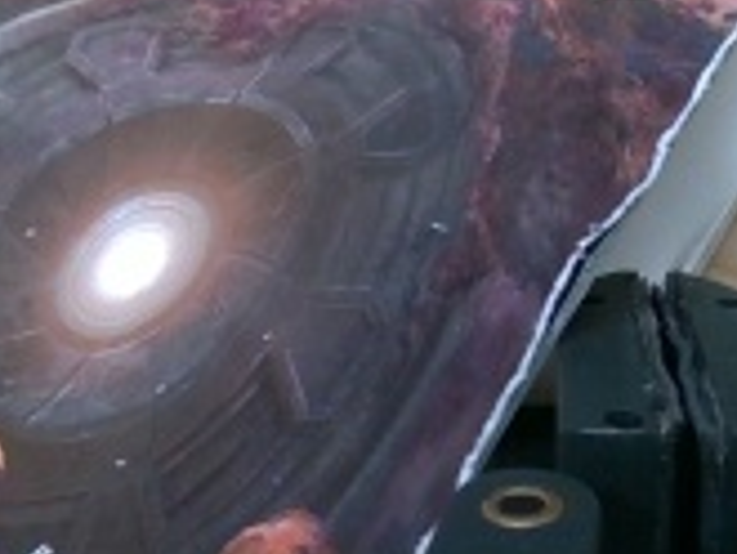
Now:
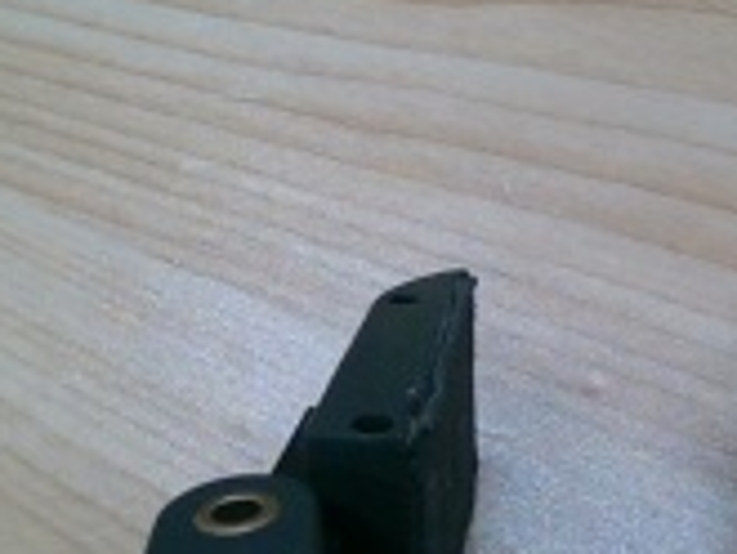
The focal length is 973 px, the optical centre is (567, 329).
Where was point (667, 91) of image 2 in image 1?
out of view
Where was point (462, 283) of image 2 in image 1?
on the gripper
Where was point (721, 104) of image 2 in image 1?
out of view
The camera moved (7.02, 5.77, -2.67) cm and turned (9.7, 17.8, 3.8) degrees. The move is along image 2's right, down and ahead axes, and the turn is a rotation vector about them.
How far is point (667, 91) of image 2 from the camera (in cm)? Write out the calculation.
Match in image 1: out of view, so can't triangulate
Depth by eye: about 14.9 cm
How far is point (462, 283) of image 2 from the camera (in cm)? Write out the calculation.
Match in image 1: it moves with the camera, so can't triangulate
Depth by eye: about 9.5 cm
